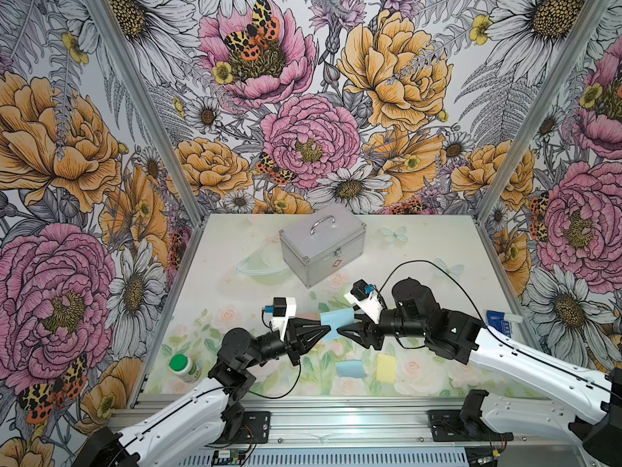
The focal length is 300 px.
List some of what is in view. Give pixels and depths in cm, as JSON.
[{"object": "yellow memo pad", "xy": [386, 370], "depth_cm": 85.1}, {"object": "clear glass bowl", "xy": [269, 266], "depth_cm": 108.0}]
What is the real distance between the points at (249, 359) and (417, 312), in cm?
34.7
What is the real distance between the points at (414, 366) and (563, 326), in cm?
44.1
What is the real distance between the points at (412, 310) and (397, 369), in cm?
38.6
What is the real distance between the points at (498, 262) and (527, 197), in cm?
27.6
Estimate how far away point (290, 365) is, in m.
0.857
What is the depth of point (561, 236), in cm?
85.3
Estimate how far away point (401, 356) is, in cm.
87.6
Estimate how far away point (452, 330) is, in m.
0.531
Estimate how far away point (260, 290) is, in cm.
101.2
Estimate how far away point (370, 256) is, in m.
1.113
